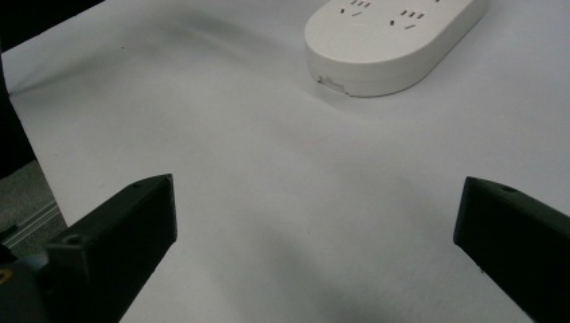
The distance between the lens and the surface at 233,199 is 18.6 centimeters.
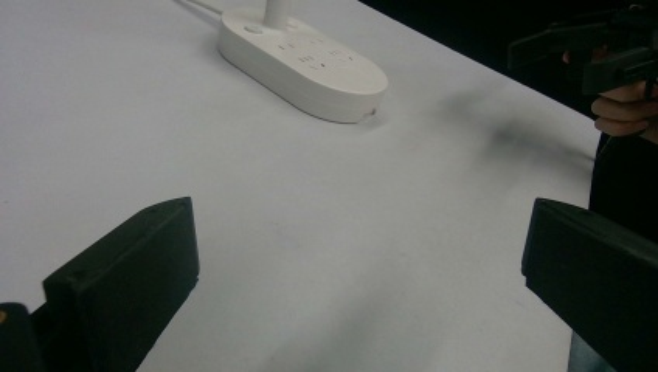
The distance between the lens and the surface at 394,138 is 29.9 centimeters.
